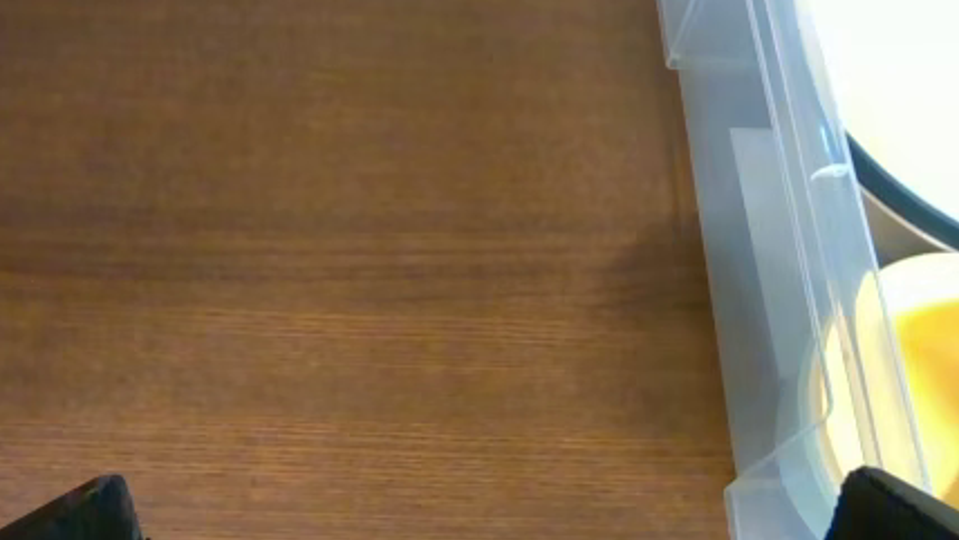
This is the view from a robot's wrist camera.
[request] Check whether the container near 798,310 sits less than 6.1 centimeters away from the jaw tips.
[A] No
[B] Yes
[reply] A
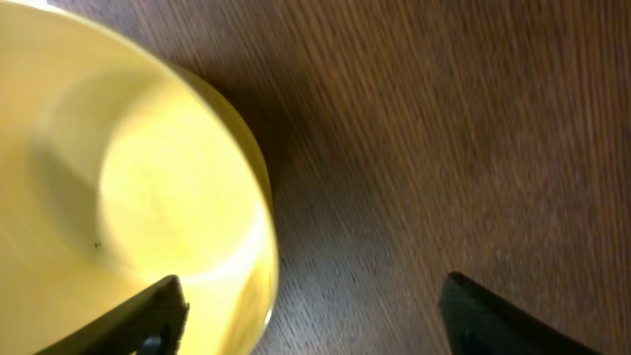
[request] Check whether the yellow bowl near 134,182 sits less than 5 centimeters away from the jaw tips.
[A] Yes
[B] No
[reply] B
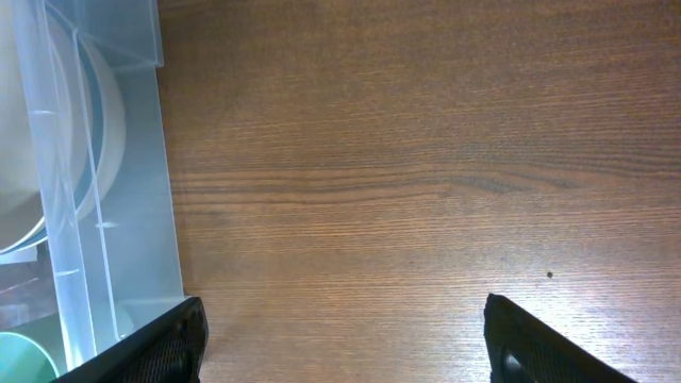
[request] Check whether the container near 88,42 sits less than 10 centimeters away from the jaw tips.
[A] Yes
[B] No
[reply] B
